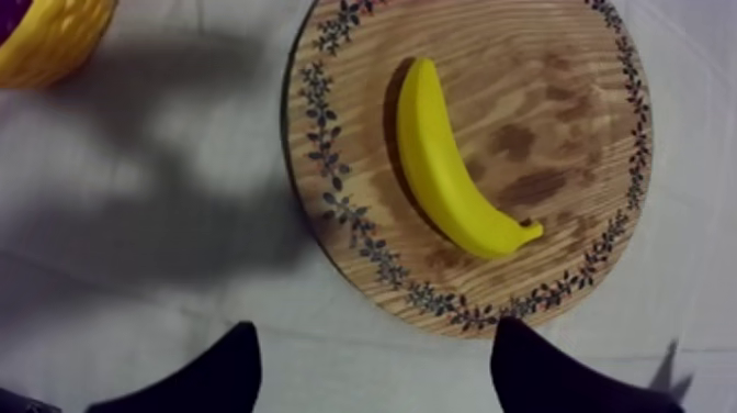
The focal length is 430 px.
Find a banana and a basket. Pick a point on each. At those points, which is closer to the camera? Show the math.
Banana: at (444, 165), depth ≈ 26.7 cm
Basket: at (50, 40), depth ≈ 15.1 cm
Comparison: 15.1 < 26.7
Closer to the camera: basket
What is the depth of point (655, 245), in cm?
37.1
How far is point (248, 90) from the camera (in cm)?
26.5
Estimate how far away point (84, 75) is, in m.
0.23
